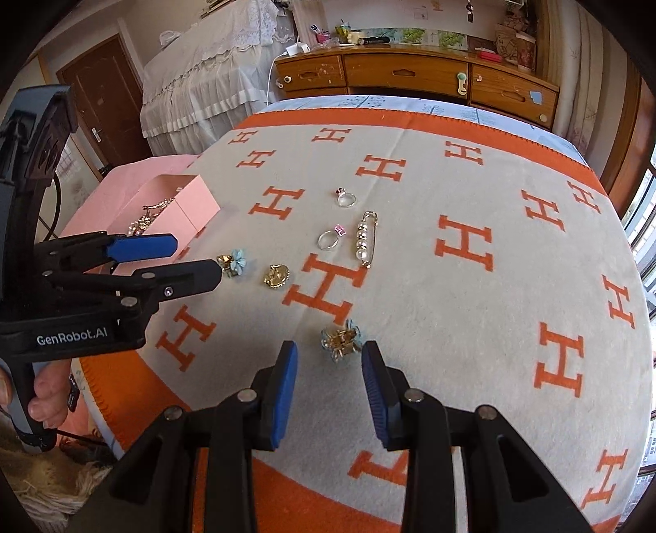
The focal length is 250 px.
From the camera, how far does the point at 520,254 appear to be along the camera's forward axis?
15.2 cm

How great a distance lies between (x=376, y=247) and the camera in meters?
0.18

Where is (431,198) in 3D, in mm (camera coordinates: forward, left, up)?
(198, -89, 73)

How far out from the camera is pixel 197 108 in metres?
1.07

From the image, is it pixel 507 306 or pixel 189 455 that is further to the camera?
pixel 507 306

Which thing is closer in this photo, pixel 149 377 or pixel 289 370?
pixel 289 370

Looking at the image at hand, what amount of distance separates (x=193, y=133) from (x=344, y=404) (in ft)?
5.76

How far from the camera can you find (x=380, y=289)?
0.16 meters

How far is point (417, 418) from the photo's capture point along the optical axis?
0.221ft

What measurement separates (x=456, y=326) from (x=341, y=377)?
0.07 m

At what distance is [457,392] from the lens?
4.53 inches

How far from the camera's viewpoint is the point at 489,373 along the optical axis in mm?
116

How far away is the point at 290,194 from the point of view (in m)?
0.23

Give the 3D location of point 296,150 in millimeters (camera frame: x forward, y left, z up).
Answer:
(289, 42, 170)

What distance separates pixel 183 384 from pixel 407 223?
0.21m

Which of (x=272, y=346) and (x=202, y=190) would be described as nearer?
(x=272, y=346)

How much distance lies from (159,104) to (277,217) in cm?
196.7
